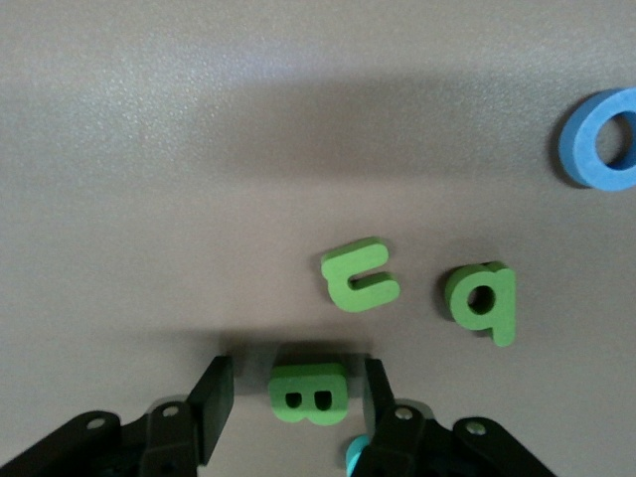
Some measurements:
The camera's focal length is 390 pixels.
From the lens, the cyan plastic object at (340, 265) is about 13.5 centimeters away.
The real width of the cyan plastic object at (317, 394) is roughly 3.0 centimeters.
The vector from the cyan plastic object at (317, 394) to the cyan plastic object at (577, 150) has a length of 12.9 centimeters.
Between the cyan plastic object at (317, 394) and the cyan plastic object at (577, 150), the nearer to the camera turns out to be the cyan plastic object at (577, 150).
